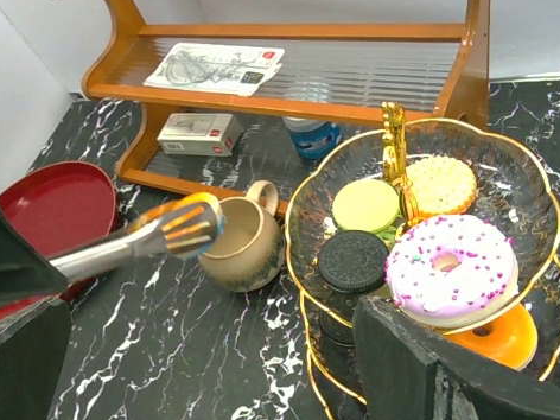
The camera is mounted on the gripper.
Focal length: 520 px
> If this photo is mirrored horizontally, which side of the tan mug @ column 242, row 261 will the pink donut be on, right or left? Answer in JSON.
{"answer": "left"}
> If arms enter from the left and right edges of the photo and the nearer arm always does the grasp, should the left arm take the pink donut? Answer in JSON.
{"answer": "no"}
